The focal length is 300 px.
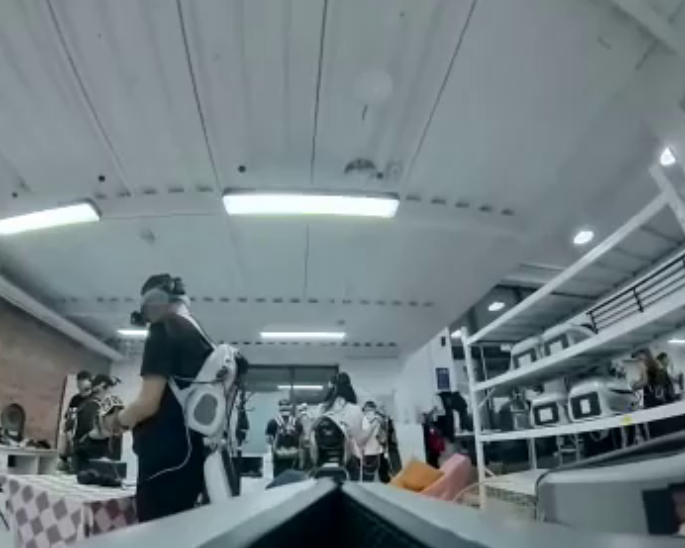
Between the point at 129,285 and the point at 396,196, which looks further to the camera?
the point at 129,285

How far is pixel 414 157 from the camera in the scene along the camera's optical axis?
7.303ft

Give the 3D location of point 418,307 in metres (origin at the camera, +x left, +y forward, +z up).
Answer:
(-1.161, 4.429, -0.491)

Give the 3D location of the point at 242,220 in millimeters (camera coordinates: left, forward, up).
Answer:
(925, 2723, 517)

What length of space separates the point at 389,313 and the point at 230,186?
3044 millimetres

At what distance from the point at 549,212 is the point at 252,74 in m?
2.553

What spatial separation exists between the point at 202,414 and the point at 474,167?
2.499m

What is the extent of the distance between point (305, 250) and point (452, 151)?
67.48 inches

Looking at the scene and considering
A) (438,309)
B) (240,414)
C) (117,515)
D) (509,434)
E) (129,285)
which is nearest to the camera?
(117,515)

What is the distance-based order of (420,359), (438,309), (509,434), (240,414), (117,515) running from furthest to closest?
(420,359) → (438,309) → (240,414) → (509,434) → (117,515)

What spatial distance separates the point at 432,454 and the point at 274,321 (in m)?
3.877

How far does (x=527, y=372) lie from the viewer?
1.842m

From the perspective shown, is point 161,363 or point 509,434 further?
point 509,434

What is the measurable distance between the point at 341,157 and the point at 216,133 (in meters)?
0.905

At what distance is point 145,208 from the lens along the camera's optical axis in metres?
2.344

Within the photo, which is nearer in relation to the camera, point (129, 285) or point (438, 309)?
point (129, 285)

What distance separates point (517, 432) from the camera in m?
1.783

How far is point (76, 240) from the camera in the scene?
2.596 metres

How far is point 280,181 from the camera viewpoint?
2.373 metres

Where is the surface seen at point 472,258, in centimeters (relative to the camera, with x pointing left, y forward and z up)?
(-151.4, 337.7, 21.7)

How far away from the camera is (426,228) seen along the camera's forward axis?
2935 millimetres

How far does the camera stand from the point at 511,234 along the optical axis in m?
2.669

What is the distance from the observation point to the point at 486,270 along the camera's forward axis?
3352mm
